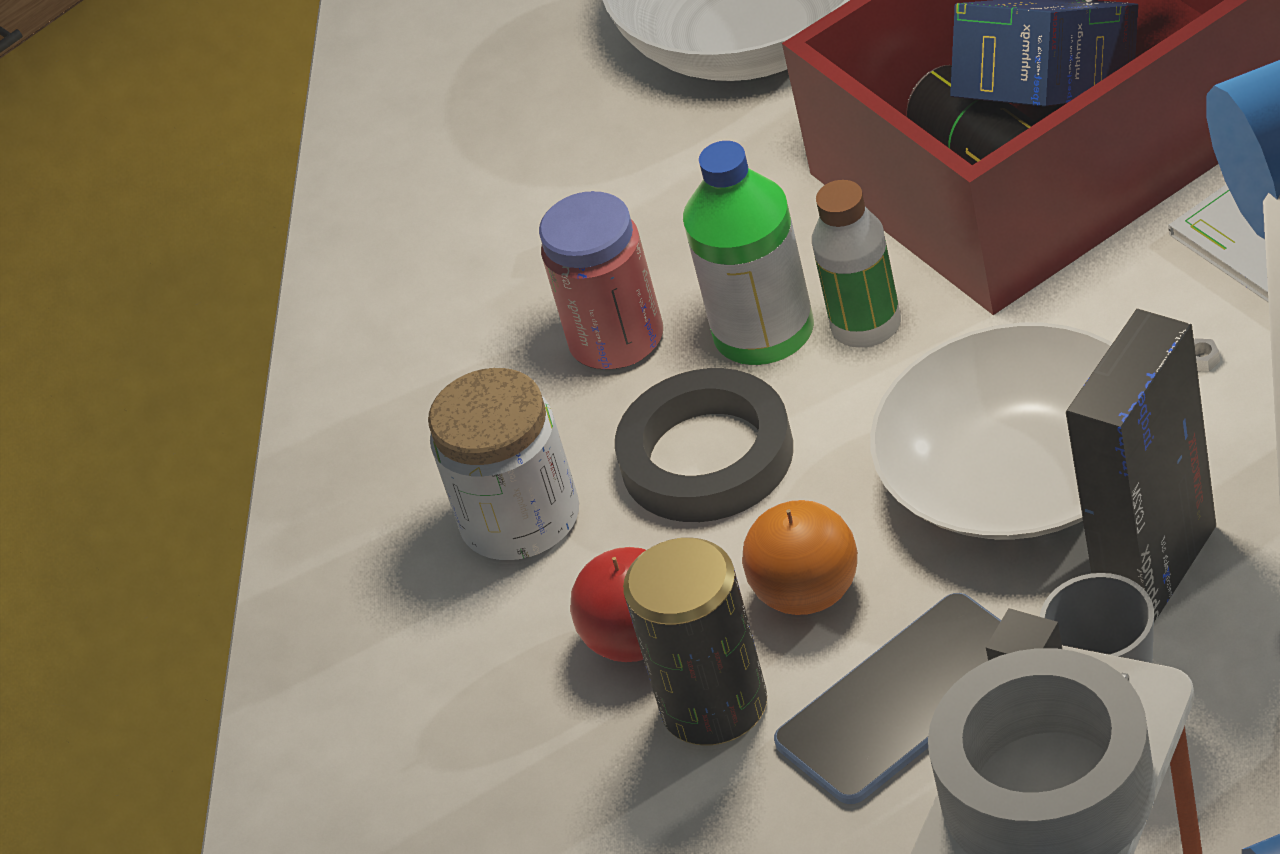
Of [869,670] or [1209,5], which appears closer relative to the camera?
[869,670]

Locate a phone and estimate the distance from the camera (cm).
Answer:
(887, 701), 216.1 cm

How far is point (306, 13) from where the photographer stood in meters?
4.065

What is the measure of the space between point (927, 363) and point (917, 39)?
0.285 meters

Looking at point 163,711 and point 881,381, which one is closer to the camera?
point 881,381

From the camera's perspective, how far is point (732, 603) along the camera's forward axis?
210.5 centimetres

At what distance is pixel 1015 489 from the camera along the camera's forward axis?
2.263 meters

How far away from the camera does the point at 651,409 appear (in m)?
2.346

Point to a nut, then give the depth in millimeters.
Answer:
[1207, 349], 2313 millimeters

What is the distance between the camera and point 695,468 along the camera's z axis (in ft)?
7.661

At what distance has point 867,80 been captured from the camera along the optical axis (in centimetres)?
247.4

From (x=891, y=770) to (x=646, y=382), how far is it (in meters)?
0.384

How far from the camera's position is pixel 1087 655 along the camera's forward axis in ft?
6.123

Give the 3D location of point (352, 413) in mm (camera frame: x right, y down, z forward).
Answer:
(-193, -9, 2432)

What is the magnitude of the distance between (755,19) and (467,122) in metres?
0.222

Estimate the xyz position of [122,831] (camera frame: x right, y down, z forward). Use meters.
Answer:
(-0.470, 0.368, 3.292)

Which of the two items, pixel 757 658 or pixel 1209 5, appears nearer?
pixel 757 658

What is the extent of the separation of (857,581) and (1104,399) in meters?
0.248

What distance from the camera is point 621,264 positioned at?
7.697 ft
